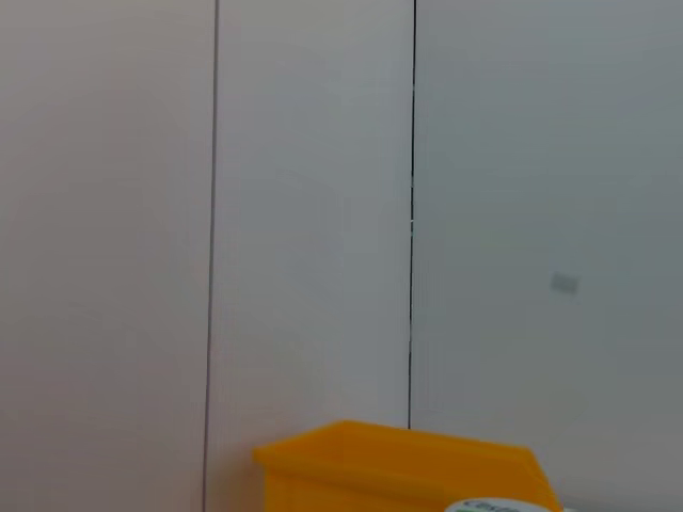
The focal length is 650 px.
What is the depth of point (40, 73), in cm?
41.9
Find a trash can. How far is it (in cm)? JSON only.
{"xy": [347, 466], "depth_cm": 47.6}
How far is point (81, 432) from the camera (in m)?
0.445
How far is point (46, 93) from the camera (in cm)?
42.4
